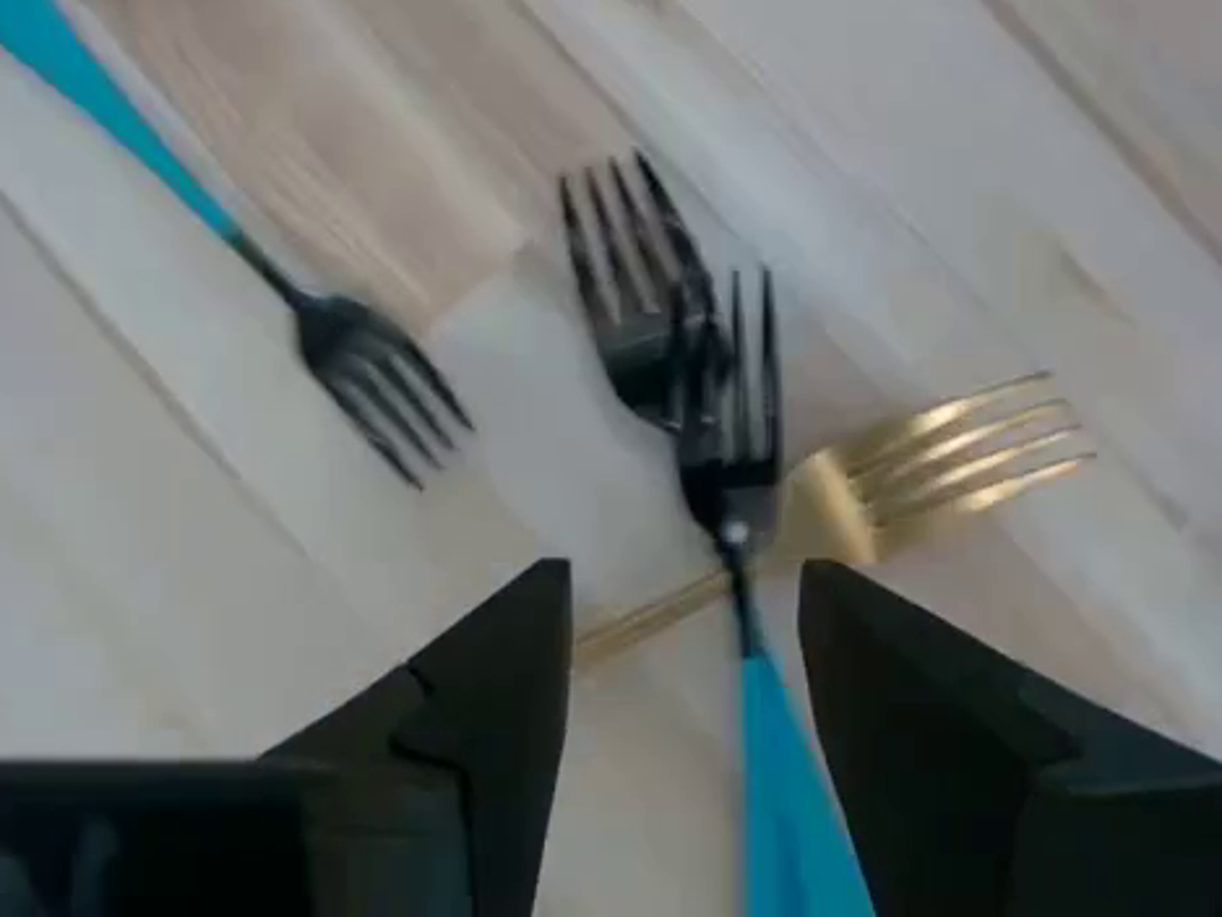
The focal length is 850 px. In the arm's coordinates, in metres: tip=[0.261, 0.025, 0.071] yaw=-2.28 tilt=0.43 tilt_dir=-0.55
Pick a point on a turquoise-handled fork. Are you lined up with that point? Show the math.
Turquoise-handled fork: at (733, 540)
Going straight down, the gripper lands at: (683, 557)
Error right in the image ≈ 0.011 m
Error up in the image ≈ 0.004 m
Image right, in the arm's axes = (cos(yaw), sin(yaw)) = (cos(-2.28), sin(-2.28)) = (-0.651, -0.759)
Image up, in the arm's axes = (-sin(yaw), cos(yaw)) = (0.759, -0.651)
Move = error right × image right + error up × image up = 0.011 × (-0.651, -0.759) + 0.004 × (0.759, -0.651) = (-0.004, -0.011) m
Target = tip + move = (0.261, 0.025) + (-0.004, -0.011) = (0.257, 0.014) m
Length of the move = √((-0.004)² + (-0.011)²) = 0.012 m
Lined up (within 0.02 m)? 0.012 < 0.02, so yes
